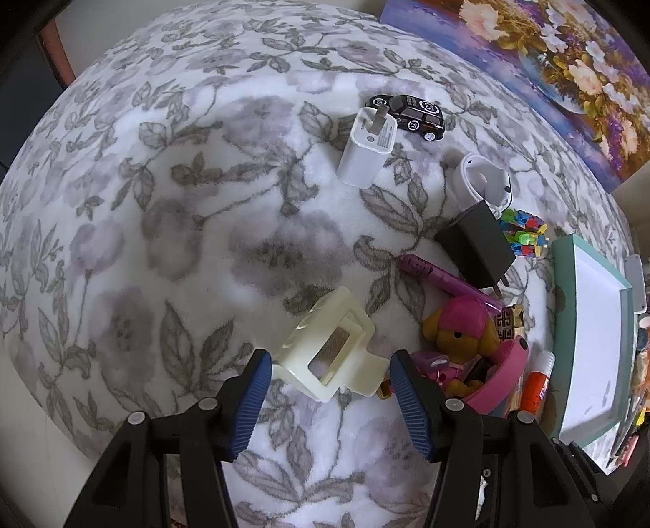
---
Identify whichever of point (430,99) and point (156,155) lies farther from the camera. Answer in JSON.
{"value": "point (430,99)"}
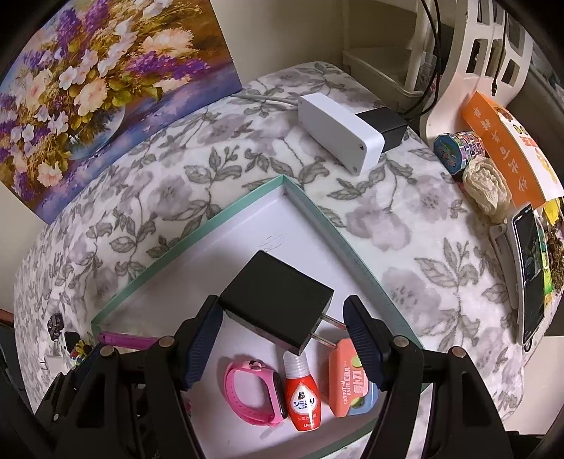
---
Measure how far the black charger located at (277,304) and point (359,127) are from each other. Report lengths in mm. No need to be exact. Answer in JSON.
{"value_mm": 181}
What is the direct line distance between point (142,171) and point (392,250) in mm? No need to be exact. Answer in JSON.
{"value_mm": 350}
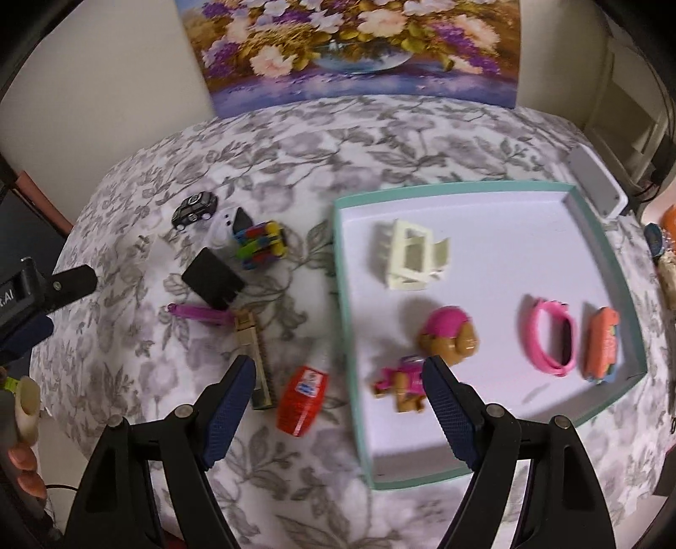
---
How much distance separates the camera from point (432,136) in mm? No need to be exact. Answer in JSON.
{"value_mm": 283}
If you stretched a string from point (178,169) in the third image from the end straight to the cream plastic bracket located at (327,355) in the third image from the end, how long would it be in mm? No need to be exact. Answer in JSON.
{"value_mm": 169}
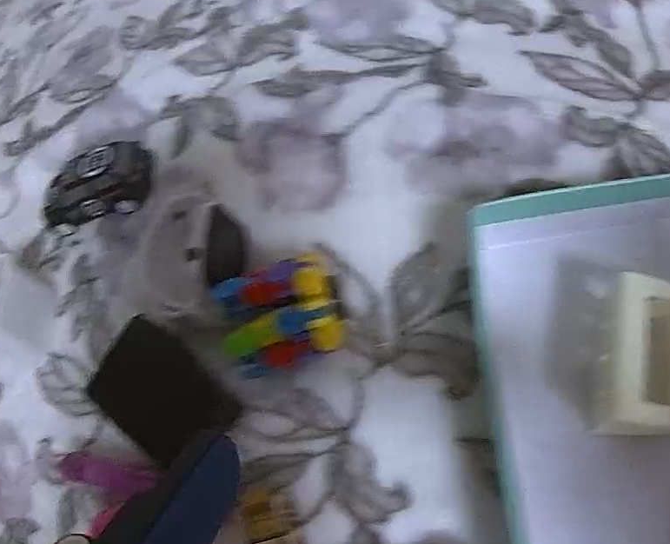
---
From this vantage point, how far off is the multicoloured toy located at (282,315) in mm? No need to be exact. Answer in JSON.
{"value_mm": 181}
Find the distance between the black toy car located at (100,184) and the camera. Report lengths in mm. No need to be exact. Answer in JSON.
{"value_mm": 247}
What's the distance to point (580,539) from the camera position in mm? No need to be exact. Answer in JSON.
{"value_mm": 152}
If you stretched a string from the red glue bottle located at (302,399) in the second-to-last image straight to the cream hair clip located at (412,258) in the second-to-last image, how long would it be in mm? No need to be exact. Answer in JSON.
{"value_mm": 130}
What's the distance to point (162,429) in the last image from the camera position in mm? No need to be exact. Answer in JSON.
{"value_mm": 182}
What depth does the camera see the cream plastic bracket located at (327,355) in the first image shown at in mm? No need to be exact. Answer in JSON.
{"value_mm": 141}
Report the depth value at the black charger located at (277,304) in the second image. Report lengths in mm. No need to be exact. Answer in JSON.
{"value_mm": 109}
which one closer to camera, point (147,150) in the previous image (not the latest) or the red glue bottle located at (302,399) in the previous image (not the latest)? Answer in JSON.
{"value": "red glue bottle located at (302,399) in the previous image (not the latest)"}
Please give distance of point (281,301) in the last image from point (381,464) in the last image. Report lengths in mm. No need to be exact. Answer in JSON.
{"value_mm": 68}
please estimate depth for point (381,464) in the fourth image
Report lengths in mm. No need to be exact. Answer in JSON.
{"value_mm": 183}
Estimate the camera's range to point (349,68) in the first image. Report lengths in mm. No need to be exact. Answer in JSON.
{"value_mm": 217}
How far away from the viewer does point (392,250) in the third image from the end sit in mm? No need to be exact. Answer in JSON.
{"value_mm": 187}
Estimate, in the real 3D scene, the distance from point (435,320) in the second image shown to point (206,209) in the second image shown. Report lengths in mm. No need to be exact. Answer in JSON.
{"value_mm": 266}
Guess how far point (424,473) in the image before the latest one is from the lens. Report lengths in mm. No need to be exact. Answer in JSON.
{"value_mm": 145}
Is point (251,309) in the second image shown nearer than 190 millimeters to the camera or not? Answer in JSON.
{"value": true}
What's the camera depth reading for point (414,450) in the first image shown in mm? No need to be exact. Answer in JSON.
{"value_mm": 130}
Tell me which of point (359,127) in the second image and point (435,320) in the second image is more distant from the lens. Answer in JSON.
{"value": "point (359,127) in the second image"}
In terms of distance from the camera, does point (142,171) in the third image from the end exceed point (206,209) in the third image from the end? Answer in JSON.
{"value": true}
